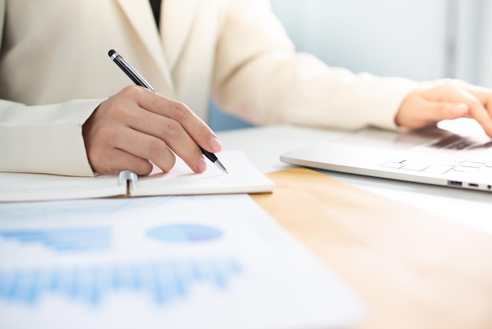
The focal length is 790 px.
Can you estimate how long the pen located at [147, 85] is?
Roughly 0.133 m.
